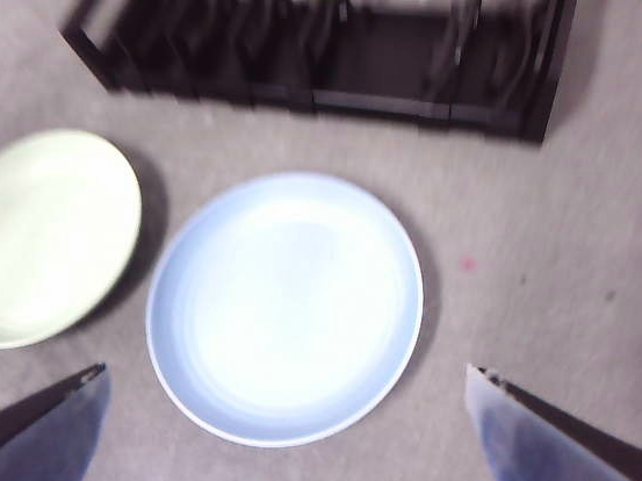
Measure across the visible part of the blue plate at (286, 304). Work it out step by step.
Actual size ~ 20.2 cm
Opposite edges: (284, 173), (284, 446)
Apparent size = 446 - 173 = 273 px
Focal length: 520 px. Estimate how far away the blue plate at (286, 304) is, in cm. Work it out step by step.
Distance = focal length * actual size / apparent size = 520 * 20.2 / 273 = 38.5 cm
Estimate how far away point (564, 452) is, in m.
0.079
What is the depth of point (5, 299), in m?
0.451
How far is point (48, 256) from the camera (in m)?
0.456
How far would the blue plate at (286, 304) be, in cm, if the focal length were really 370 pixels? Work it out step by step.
Distance = focal length * actual size / apparent size = 370 * 20.2 / 273 = 27.4 cm
